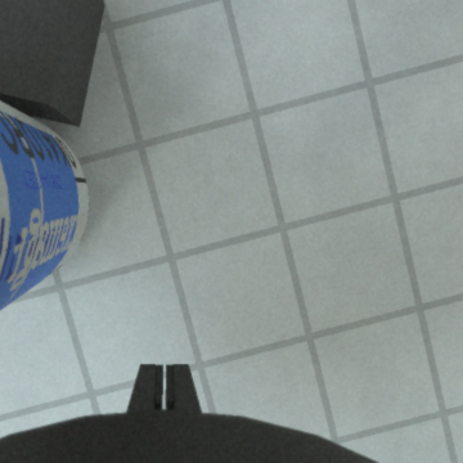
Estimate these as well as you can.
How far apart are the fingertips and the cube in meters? 0.105
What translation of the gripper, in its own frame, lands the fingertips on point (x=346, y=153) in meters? right 0.070 / up 0.068 / forward 0.052
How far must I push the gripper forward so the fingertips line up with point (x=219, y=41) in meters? 0.055
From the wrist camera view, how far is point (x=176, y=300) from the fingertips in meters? 0.050
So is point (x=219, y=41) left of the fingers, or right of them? right
